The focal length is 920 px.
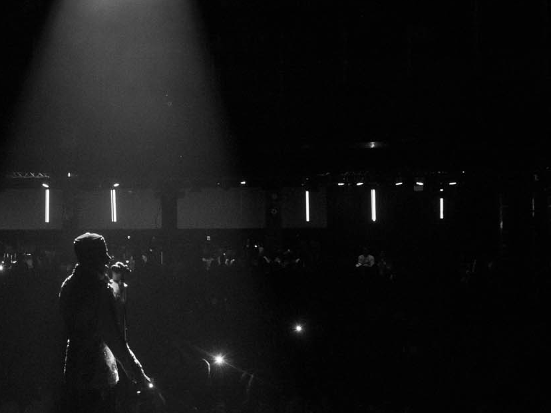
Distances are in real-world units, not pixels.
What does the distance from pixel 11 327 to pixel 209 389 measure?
199 inches

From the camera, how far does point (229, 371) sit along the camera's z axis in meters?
8.05

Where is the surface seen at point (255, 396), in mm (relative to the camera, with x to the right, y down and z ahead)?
(-185, 1632, 8029)

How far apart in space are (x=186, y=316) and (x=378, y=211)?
51.9ft

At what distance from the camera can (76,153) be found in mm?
17468

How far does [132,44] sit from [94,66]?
3.85ft

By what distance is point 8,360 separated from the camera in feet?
29.1

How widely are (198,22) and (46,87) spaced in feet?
13.2

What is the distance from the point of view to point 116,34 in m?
20.4

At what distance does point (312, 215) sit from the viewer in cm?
2731

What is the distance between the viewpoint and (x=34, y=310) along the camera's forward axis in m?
13.1

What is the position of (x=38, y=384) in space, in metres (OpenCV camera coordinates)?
(-2.23, 1.67, 8.57)

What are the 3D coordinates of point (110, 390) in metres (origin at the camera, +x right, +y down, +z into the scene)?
(-0.91, 1.01, 5.03)

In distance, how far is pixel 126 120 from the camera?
1860 centimetres

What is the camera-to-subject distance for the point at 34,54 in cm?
1899

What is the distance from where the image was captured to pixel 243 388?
8009mm

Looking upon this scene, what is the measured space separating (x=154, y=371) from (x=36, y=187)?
17.0 meters
